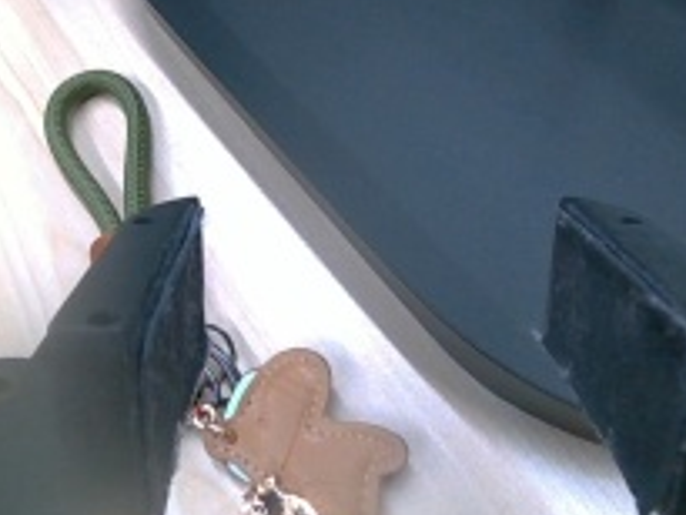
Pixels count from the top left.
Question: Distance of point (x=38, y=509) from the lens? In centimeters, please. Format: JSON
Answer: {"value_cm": 5.6}

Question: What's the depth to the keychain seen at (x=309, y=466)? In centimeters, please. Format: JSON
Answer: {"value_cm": 17.2}

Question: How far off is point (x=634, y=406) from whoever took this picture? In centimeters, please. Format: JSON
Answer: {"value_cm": 8.3}

